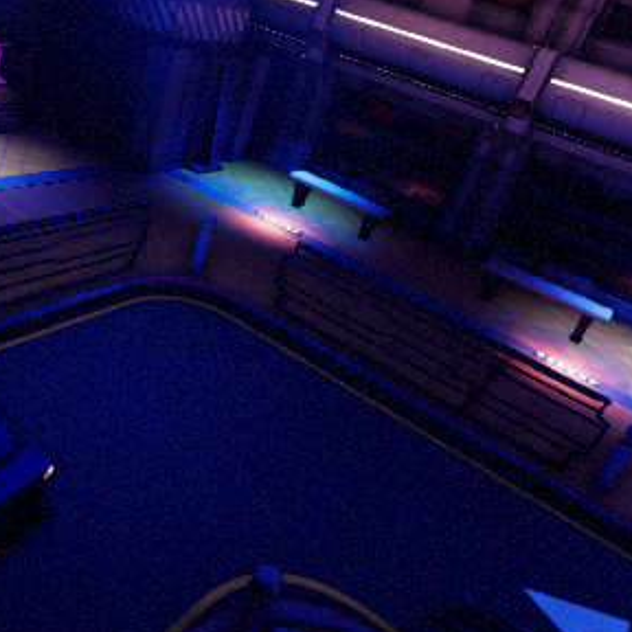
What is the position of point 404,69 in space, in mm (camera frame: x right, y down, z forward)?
(1892, -5718, 16889)

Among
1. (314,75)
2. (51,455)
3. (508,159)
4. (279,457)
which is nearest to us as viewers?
(51,455)

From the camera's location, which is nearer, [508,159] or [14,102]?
[14,102]

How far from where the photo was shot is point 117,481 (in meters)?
7.34

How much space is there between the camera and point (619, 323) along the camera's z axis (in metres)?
16.9

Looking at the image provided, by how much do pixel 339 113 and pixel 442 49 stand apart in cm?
352

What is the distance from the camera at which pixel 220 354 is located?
34.0 feet

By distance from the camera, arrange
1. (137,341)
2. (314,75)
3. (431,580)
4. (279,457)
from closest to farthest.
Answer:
(431,580)
(279,457)
(137,341)
(314,75)

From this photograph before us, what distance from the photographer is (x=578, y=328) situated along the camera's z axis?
585 inches

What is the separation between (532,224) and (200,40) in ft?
28.8

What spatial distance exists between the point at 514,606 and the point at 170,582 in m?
3.79

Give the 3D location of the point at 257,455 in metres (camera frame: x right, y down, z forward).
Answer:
(-0.77, 1.70, 8.63)

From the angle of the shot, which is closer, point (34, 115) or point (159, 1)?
point (159, 1)

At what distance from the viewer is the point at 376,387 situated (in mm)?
10896

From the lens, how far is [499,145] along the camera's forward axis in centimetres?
1688

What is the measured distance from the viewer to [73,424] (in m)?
7.84

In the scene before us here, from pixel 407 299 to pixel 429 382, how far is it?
152 centimetres

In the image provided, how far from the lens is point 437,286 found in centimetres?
1531

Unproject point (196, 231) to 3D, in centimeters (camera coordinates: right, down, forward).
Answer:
(-243, -168, 1367)

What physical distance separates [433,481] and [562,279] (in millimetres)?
9081

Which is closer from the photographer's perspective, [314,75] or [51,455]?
[51,455]

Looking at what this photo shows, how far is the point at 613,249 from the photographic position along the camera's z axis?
16910 millimetres

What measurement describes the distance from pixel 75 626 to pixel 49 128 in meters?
13.7
